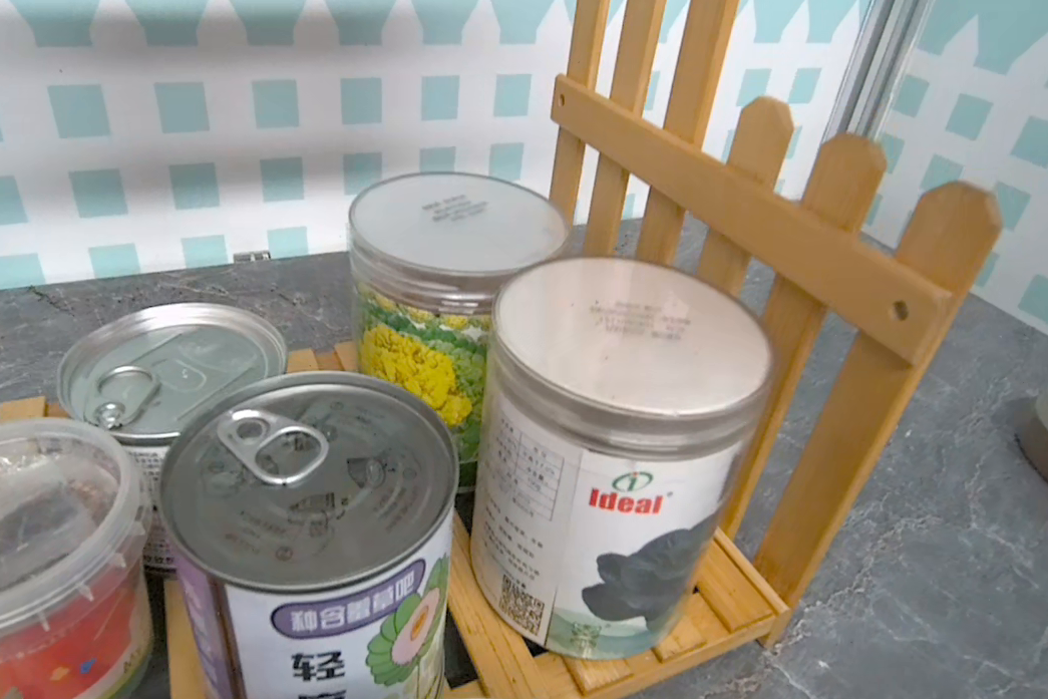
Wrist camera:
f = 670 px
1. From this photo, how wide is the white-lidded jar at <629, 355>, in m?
0.072 m
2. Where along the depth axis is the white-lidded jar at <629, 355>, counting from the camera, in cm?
19.0 cm
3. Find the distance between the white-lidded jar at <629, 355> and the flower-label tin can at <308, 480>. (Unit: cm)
9.3 cm
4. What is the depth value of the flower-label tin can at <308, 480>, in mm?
170 mm
